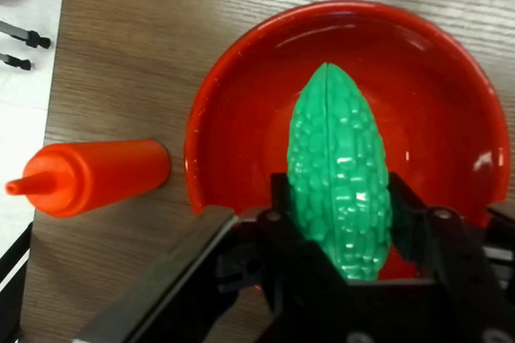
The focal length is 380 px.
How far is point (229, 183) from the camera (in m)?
0.23
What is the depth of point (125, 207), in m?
0.28
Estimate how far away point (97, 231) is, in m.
0.28
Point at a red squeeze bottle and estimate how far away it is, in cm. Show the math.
Position in the image: (81, 175)
Endpoints: (85, 142), (89, 210)
Size in the image = √((89 - 85)² + (210 - 142)²) = 68 px
Actual size ≈ 3.4 cm
Distance = focal length × actual size / size in the image = 380 × 3.4 / 68 = 19.0 cm
